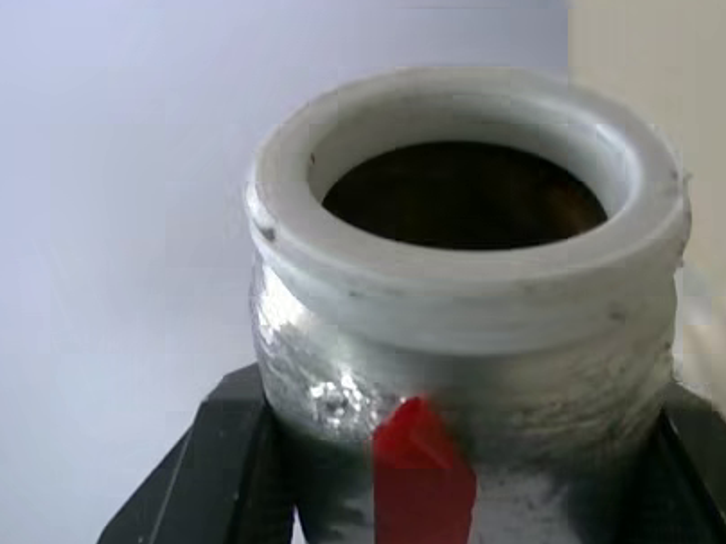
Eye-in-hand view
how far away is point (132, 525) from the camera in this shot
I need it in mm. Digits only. 63
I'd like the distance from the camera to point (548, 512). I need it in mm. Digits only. 67
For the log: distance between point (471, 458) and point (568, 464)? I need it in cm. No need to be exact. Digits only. 1
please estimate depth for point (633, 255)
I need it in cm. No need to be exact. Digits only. 6
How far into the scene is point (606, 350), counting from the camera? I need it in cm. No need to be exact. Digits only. 6
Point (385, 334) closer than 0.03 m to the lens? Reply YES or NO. NO
